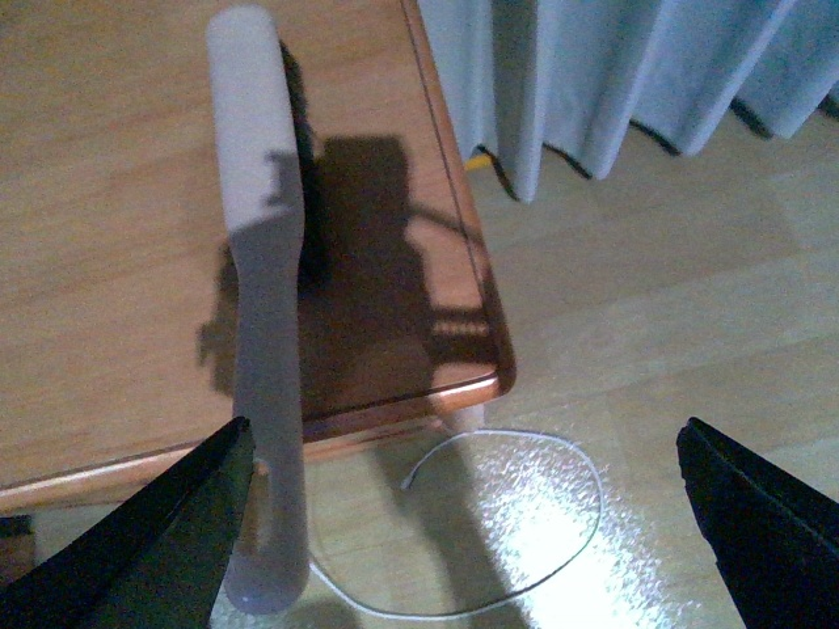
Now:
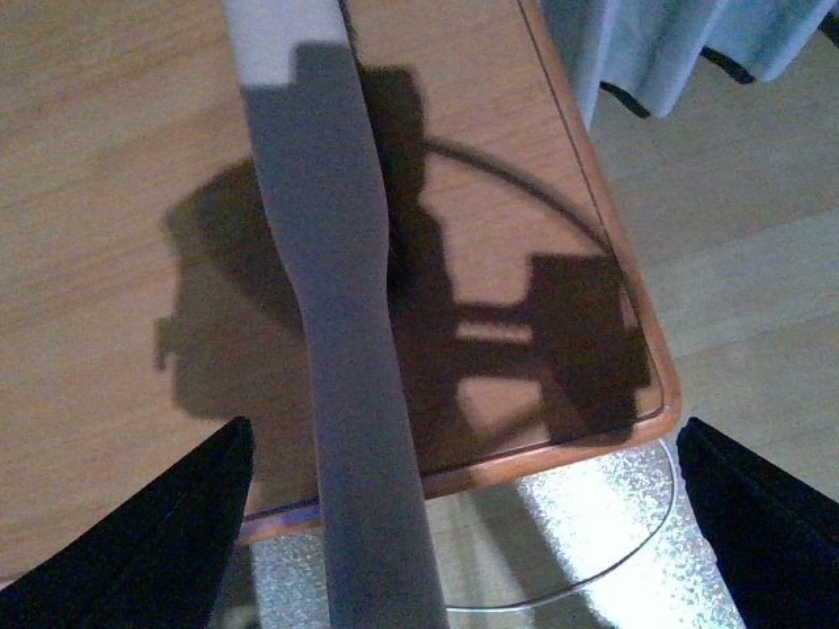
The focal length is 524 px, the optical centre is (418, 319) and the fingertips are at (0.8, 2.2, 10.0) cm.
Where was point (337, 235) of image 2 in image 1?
[266, 237]
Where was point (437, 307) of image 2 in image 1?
[344, 296]
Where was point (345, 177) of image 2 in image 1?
[276, 200]
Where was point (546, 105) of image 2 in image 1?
[437, 157]
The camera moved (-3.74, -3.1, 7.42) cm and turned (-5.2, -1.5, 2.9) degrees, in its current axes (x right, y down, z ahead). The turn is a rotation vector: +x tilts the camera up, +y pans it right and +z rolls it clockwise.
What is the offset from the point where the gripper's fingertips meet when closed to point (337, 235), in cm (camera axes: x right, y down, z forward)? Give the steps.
Same point in image 1: (266, 237)
Lens distortion: small
Without the rotation = (266, 237) rotated by (5.2, 1.5, -2.9) degrees = (273, 196)
Disparity in x = 273 − 337 = -64 px
Pixels from centre = 273 − 418 = -145 px
Depth = (focal length × move right − pixels from centre × move ahead) / disparity = (524 × (-3.74) − (-145) × 7.42) / (-64) = (-1959.76 − (-1075.9)) / (-64) = -883.86 / (-64) = 13.8 cm
Right of the camera = (x − centre x) × depth / focal length = (337 − 418) × 13.8 / 524 = -2.1 cm
Down from the camera = (y − centre y) × depth / focal length = (235 − 319) × 13.8 / 524 = -2.2 cm
From the fingertips = (right, down, depth) − fingertips = (-2.1, -2.2, 13.8) − (0.8, 2.2, 10.0) = (-2.9, -4.4, 3.8) cm
Between the fingers? no
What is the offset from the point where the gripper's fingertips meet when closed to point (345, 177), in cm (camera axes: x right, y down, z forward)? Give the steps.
Same point in image 1: (276, 200)
Lens distortion: small
Without the rotation = (276, 200) rotated by (5.2, 1.5, -2.9) degrees = (280, 157)
Disparity in x = 280 − 345 = -65 px
Pixels from centre = 280 − 418 = -138 px
Depth = (focal length × move right − pixels from centre × move ahead) / disparity = (524 × (-3.74) − (-138) × 7.42) / (-65) = (-1959.76 − (-1023.96)) / (-65) = -935.8 / (-65) = 14.4 cm
Right of the camera = (x − centre x) × depth / focal length = (345 − 418) × 14.4 / 524 = -2.0 cm
Down from the camera = (y − centre y) × depth / focal length = (177 − 319) × 14.4 / 524 = -3.9 cm
From the fingertips = (right, down, depth) − fingertips = (-2.0, -3.9, 14.4) − (0.8, 2.2, 10.0) = (-2.8, -6.1, 4.4) cm
Between the fingers? no
